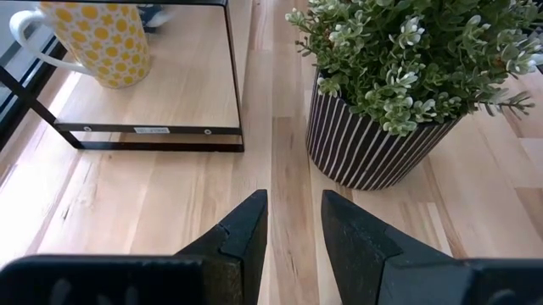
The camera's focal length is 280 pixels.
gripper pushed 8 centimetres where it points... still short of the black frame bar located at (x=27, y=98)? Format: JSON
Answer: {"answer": true}
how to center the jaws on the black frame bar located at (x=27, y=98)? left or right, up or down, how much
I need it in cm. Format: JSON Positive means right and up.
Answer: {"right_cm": -25.0, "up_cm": 1.7}
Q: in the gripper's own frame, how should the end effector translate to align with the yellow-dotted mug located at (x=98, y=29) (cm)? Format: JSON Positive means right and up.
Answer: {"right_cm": -17.7, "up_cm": 8.0}
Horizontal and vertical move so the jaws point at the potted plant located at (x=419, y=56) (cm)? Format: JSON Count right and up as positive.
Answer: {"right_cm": 7.9, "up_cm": 5.5}
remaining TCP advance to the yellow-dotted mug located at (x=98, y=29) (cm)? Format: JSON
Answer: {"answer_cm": 18.7}
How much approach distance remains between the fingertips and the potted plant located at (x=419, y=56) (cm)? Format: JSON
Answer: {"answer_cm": 8.1}
